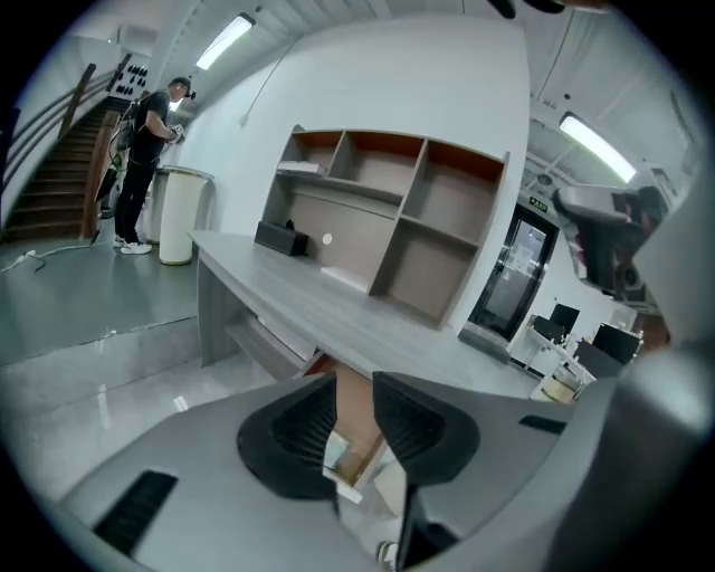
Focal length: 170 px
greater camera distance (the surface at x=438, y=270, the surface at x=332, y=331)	The surface at x=438, y=270.
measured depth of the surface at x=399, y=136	45.0cm.
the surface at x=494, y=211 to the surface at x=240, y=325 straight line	117.9cm.
